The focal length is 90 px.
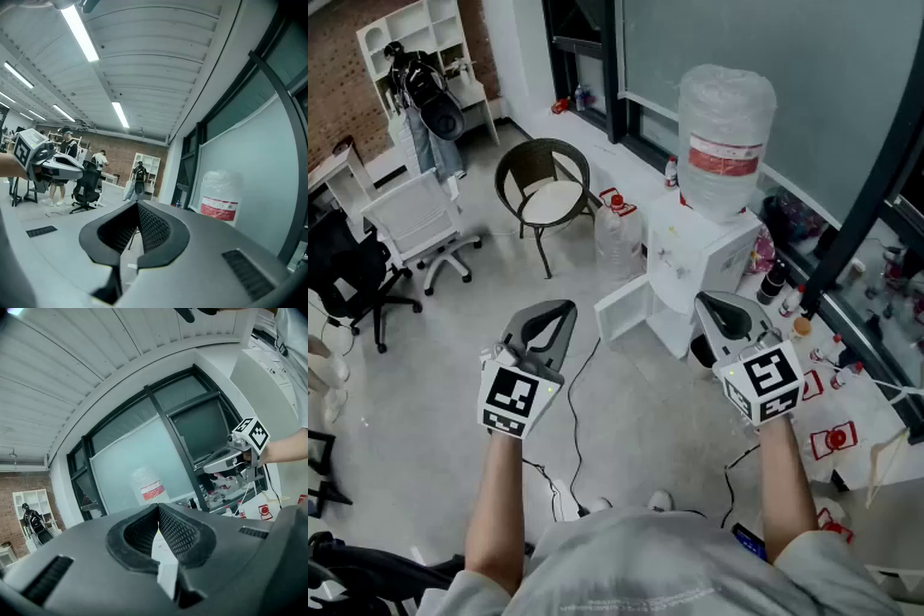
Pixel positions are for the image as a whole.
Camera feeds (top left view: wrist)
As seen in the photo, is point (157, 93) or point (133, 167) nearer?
point (157, 93)

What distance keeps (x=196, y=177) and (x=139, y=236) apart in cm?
160.0

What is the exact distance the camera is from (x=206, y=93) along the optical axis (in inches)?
51.59

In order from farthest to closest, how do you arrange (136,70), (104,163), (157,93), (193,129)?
(104,163) > (193,129) > (157,93) > (136,70)

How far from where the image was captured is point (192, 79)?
1303mm

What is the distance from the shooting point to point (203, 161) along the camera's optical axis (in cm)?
173.5

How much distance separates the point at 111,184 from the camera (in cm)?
140.7

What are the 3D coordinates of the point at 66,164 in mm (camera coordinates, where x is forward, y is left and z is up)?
(189, 245, -31)

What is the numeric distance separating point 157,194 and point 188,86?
364.2cm

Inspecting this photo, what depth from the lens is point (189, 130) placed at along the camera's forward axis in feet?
8.550

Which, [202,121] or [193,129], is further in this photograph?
[193,129]

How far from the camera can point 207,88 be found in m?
1.225

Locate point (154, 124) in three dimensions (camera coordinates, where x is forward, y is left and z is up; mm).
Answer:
(3153, -45, 1034)

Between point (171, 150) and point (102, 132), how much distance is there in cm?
313.7

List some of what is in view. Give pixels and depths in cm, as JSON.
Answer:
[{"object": "bottle", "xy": [220, 196], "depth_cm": 39.9}]

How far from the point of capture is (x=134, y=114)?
9.070 feet

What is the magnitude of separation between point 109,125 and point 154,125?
2.091m

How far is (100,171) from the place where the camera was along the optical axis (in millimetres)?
2899
